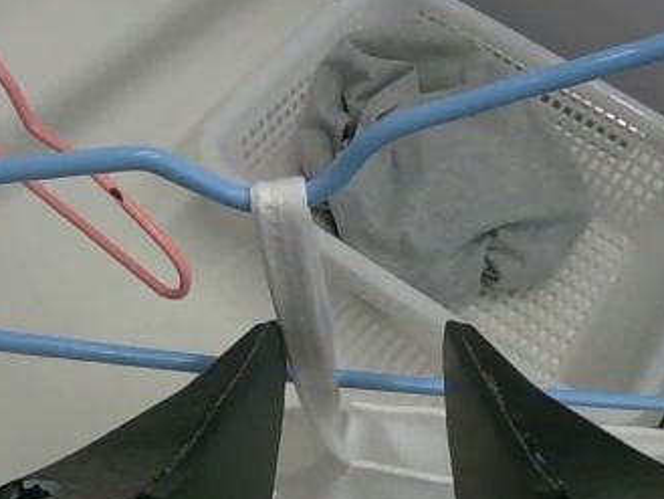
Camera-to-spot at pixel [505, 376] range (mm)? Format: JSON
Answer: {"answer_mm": 111}
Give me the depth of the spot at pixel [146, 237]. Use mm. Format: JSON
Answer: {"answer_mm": 619}
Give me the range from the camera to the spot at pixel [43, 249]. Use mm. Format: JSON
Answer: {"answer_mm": 604}
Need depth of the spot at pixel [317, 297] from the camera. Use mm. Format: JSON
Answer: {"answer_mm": 147}
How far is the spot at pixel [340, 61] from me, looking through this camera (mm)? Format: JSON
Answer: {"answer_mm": 633}
